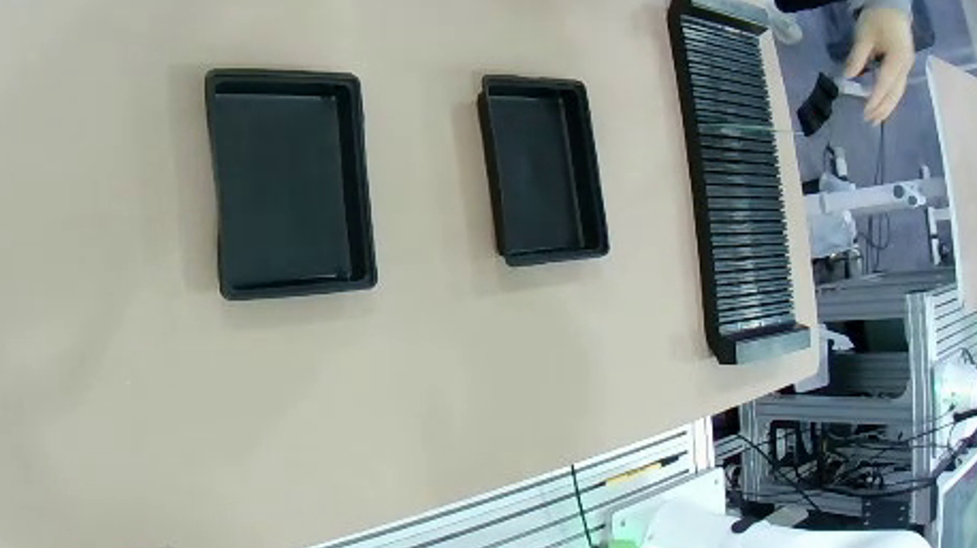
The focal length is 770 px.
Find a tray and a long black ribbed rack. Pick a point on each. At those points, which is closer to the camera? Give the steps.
Tray: at (289, 160), depth ≈ 65.3 cm
Long black ribbed rack: at (715, 33), depth ≈ 90.6 cm
Compare the depths: 65.3 < 90.6
Closer: tray
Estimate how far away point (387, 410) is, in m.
0.70
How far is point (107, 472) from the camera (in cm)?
57.8
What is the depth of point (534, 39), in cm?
78.7
